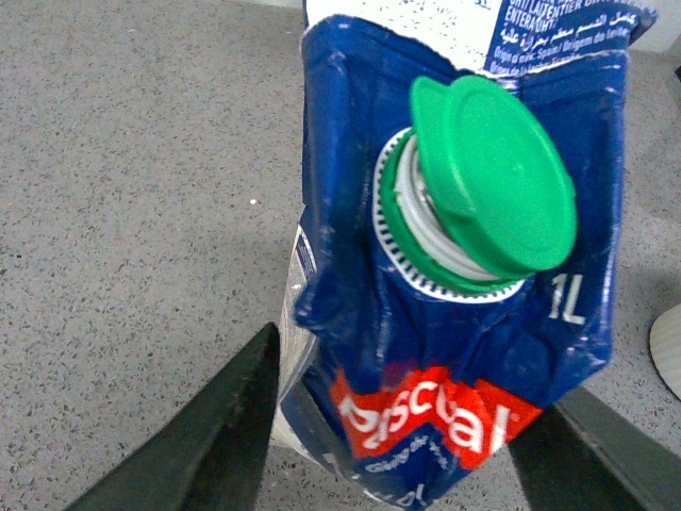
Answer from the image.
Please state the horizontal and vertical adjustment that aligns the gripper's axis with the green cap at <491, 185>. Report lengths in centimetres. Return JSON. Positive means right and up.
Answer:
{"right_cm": 1.2, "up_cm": 4.9}
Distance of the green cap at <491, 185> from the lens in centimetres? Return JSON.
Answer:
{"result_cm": 6.0}
